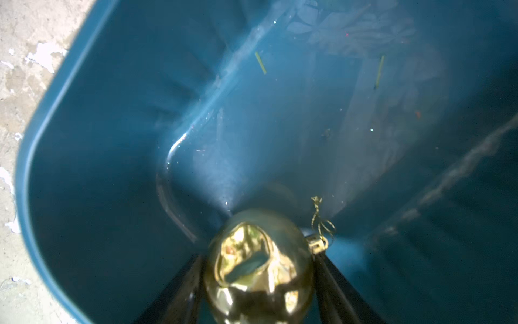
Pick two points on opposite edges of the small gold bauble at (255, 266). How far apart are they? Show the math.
Actual size ≈ 4.8 cm
Endpoints: (205, 266), (313, 266)
Size in pixels = 313 - 205 = 108 px
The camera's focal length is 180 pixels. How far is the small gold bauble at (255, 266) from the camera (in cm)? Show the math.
Depth = focal length * actual size / size in pixels = 180 * 4.8 / 108 = 8.0 cm
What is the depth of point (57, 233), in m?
0.072
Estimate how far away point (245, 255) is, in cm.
7.7
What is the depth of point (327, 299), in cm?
6.8
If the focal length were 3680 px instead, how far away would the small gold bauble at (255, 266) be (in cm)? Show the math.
Depth = focal length * actual size / size in pixels = 3680 * 4.8 / 108 = 163.6 cm
